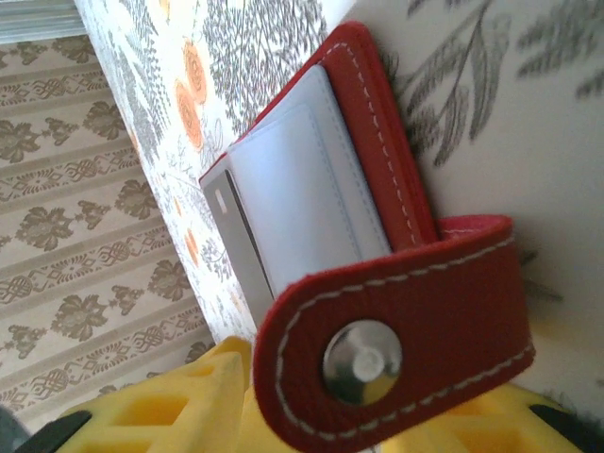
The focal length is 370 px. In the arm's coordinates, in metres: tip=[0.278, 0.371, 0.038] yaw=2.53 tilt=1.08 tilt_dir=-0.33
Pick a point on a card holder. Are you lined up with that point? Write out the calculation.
Card holder: at (447, 292)
Spot straight below the gripper: (385, 325)
Gap right in the picture: about 0.024 m
Gap up in the picture: about 0.047 m
Picture right, in the arm's axes = (cos(yaw), sin(yaw)) = (cos(2.53), sin(2.53)) = (-0.819, 0.574)
Picture up, in the arm's axes = (-sin(yaw), cos(yaw)) = (-0.574, -0.819)
Move = gap right * picture right + gap up * picture up = 0.024 * (-0.819, 0.574) + 0.047 * (-0.574, -0.819) = (-0.047, -0.025) m
Goal = tip + move = (0.278, 0.371) + (-0.047, -0.025) = (0.231, 0.346) m
Distance to move = sqrt((-0.047)^2 + (-0.025)^2) = 0.053 m
Lined up (within 0.02 m)? 0.053 >= 0.02, so no
